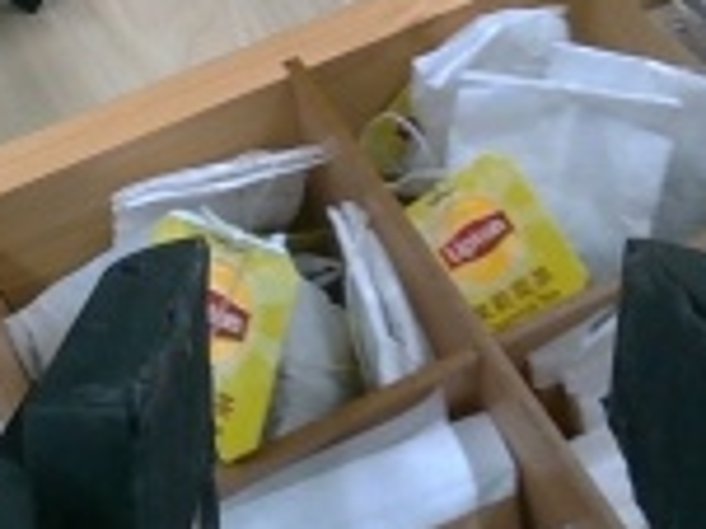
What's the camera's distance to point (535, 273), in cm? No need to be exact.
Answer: About 18 centimeters.
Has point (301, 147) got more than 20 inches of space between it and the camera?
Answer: No.
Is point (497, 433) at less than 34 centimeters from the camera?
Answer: Yes.
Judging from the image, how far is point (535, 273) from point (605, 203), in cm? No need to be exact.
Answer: About 2 centimeters.
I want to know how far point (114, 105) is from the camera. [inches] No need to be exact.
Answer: About 7 inches.
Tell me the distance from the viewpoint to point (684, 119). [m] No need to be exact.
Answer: About 0.19 meters.
